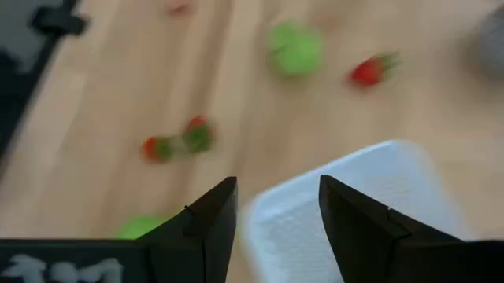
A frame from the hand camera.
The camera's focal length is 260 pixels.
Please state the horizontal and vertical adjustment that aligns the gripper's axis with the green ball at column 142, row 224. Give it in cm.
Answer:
10.9 cm left and 9.1 cm down
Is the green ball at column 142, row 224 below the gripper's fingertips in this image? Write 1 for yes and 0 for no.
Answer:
1
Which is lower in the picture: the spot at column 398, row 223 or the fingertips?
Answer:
the spot at column 398, row 223
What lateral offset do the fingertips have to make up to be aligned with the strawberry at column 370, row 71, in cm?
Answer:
12.7 cm right
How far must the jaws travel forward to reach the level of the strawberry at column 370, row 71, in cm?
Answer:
approximately 21.2 cm
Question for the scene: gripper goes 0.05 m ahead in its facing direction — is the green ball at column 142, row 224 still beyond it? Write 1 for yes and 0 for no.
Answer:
1
